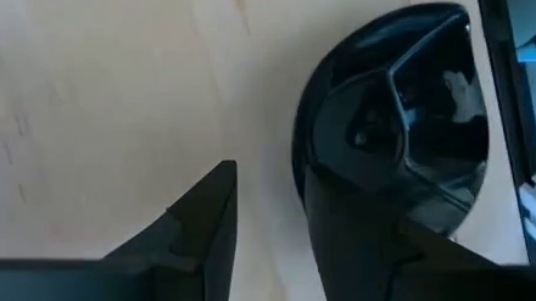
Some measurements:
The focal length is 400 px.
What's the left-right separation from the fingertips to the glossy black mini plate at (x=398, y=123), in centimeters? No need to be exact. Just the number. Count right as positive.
4
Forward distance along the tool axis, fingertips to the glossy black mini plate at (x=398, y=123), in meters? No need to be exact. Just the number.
0.03
